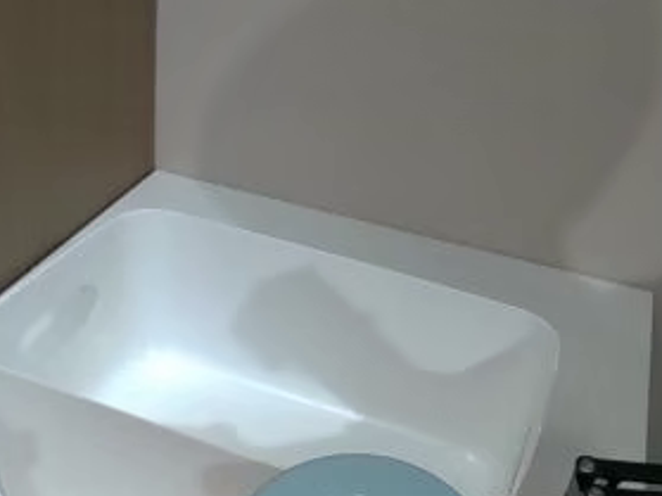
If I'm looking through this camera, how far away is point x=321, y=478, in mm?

183 millimeters

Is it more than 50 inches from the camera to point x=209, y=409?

no

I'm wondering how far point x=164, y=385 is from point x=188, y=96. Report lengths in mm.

342 millimeters

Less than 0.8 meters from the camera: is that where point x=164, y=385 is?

yes

